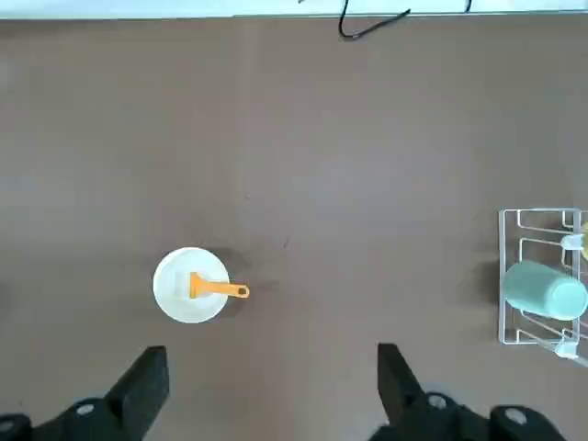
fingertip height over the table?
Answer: approx. 44.6 cm
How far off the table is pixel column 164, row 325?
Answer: approx. 0.0 cm
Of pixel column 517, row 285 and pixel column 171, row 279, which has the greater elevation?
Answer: pixel column 517, row 285
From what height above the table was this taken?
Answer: approx. 60.0 cm
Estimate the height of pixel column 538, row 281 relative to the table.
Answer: approx. 13.1 cm
